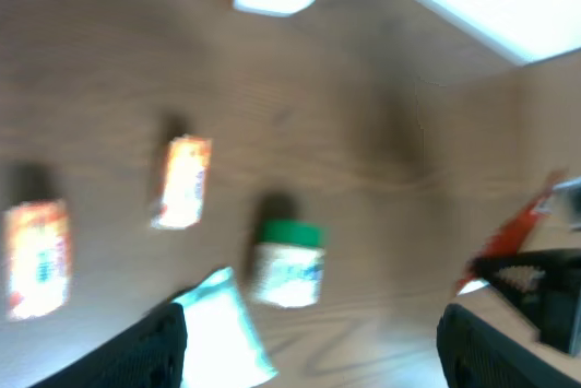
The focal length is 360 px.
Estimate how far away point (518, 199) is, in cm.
83.9
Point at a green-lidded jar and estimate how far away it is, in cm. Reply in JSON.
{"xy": [291, 246], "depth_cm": 35.5}
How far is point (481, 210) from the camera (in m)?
0.727
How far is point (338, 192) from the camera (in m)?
0.481
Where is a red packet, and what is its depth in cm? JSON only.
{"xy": [38, 247], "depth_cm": 23.7}
